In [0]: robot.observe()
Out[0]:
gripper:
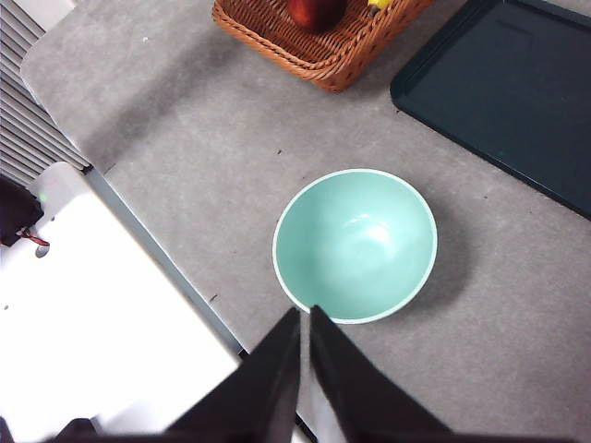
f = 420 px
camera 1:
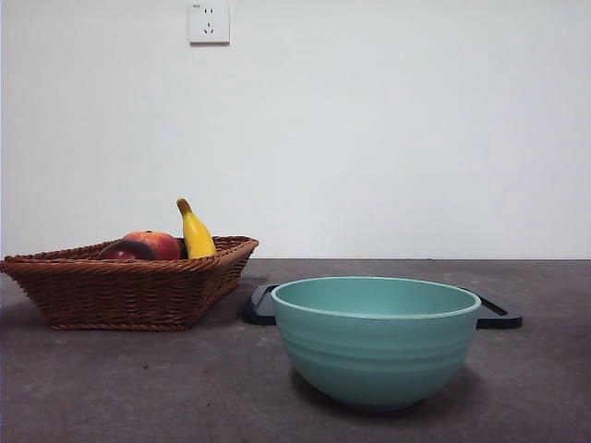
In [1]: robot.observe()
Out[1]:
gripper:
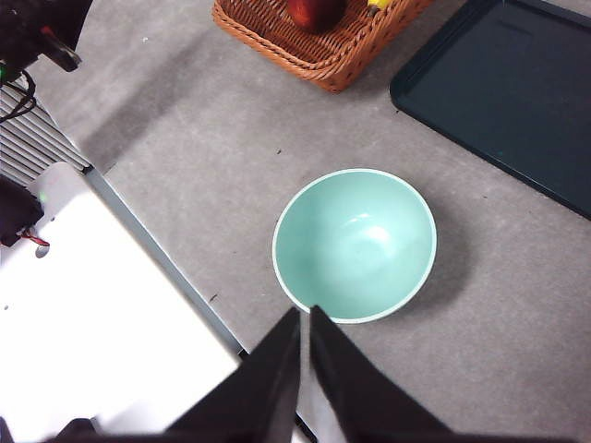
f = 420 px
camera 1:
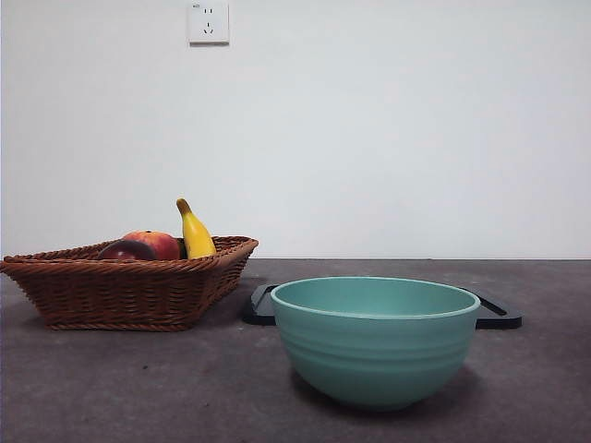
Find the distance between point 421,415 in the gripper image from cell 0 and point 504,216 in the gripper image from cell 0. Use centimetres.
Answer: 29.5
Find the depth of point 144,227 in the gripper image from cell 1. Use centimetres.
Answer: 43.6
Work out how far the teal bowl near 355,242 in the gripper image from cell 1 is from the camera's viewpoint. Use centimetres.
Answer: 35.8
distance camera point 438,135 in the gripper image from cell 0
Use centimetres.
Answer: 37.5
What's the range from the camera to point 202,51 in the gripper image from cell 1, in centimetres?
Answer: 52.3
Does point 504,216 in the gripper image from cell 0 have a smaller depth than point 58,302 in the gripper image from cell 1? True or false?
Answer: True
